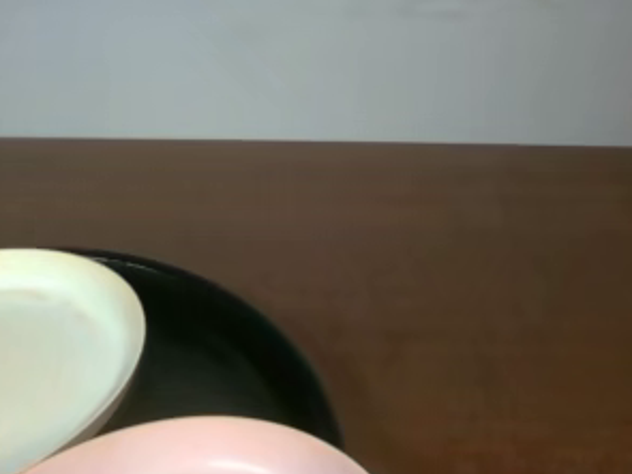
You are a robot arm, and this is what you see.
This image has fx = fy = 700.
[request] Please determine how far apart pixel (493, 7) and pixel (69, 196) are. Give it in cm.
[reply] 37.9
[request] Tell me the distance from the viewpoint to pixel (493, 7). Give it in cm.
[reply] 57.8
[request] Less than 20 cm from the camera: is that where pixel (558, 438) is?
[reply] no
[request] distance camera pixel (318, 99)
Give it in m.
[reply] 0.618
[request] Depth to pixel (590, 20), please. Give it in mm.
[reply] 582
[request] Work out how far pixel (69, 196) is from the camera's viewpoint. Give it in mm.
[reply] 540
